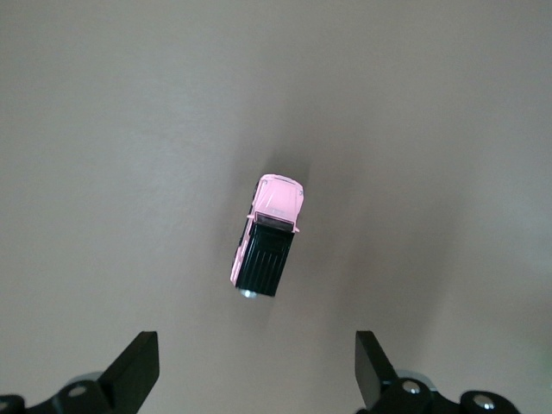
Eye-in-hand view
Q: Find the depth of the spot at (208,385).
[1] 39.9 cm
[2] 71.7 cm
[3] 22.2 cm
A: 1
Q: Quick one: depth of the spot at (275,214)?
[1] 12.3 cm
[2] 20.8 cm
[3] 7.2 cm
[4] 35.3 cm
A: 4
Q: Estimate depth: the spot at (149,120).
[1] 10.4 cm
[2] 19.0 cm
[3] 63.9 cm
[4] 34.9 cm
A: 4
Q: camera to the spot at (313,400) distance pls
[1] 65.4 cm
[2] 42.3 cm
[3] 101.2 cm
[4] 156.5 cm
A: 2
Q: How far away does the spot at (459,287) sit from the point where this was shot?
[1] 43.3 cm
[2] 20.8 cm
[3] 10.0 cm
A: 1
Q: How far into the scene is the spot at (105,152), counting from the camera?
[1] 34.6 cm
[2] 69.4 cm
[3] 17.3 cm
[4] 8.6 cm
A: 1
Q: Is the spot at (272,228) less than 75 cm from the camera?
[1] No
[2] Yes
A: 2
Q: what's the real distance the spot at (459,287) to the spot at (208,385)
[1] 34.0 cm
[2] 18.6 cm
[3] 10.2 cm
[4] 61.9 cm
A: 1
